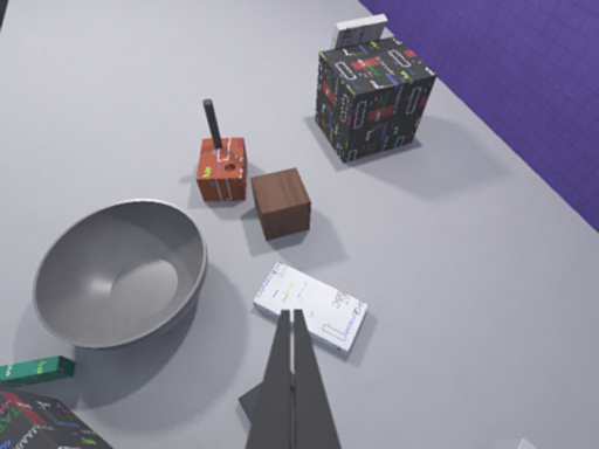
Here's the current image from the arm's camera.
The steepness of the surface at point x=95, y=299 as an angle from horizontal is 32°.
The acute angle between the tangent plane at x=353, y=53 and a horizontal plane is 0°.
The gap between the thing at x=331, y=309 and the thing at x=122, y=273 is 51 millimetres.
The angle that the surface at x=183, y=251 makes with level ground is 37°.
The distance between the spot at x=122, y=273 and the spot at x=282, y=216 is 182 millimetres.
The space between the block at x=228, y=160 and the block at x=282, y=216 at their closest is 15 millimetres.
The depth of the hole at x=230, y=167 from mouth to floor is 7 millimetres.
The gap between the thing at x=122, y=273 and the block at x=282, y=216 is 61 millimetres.
